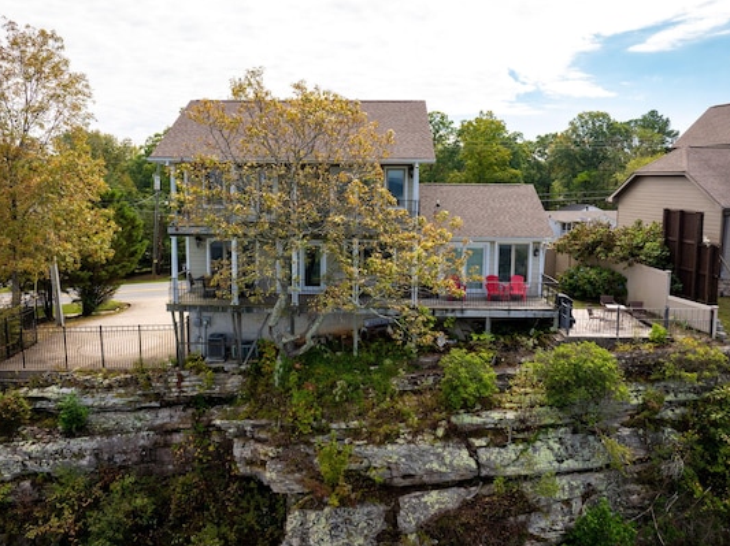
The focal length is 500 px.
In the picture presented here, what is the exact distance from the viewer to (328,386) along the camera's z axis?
14686 mm

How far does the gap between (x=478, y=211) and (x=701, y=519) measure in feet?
36.4

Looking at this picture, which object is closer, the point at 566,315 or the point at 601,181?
the point at 566,315

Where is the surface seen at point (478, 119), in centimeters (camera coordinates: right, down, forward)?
(800, -1084, 3529)

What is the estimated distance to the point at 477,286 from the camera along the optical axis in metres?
18.0

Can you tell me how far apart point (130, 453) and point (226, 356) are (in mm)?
4127

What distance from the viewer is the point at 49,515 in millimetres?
13464

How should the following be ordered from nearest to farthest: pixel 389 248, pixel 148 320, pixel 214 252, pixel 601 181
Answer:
1. pixel 389 248
2. pixel 214 252
3. pixel 148 320
4. pixel 601 181

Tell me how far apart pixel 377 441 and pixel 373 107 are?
12.9 m

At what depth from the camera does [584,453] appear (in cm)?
1348

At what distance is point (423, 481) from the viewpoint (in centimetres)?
1294

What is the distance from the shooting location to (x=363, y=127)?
14680mm

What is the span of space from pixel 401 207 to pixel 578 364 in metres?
7.77

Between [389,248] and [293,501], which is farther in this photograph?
[389,248]

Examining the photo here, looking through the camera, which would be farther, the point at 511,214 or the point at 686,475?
the point at 511,214

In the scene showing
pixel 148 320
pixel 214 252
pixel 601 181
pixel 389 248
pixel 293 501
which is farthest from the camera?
pixel 601 181

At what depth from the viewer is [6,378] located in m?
15.6

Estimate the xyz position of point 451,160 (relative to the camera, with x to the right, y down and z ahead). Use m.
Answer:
(7.16, -9.37, 41.75)

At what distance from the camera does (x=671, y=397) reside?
14.4 m

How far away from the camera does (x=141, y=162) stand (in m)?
47.6

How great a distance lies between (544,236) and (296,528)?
12.0 metres

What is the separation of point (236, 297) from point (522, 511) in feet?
32.8

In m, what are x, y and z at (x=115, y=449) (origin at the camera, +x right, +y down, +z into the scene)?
(-7.09, 5.00, 14.42)
